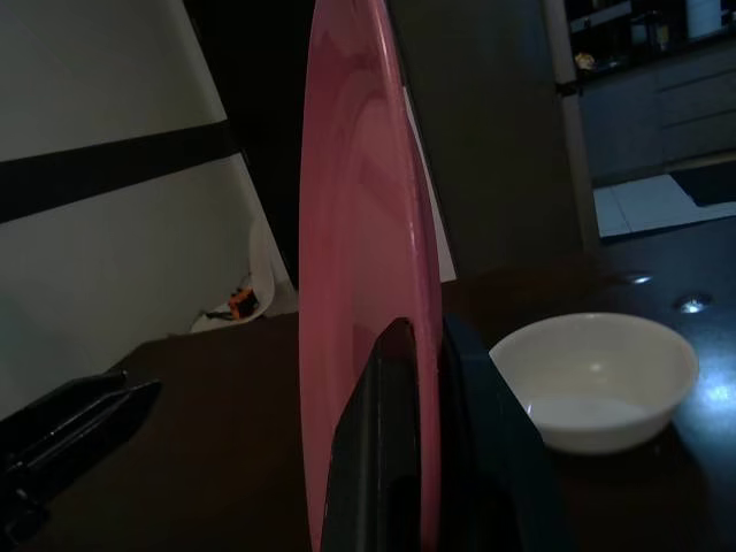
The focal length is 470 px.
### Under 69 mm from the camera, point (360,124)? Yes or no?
no

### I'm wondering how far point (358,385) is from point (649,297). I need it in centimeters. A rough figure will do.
roughly 53 cm

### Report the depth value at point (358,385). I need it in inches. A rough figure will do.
roughly 3 in

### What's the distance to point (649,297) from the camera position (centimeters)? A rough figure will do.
roughly 51 cm

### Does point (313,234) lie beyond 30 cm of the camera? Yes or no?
no

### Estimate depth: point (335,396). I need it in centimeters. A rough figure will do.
roughly 19 cm

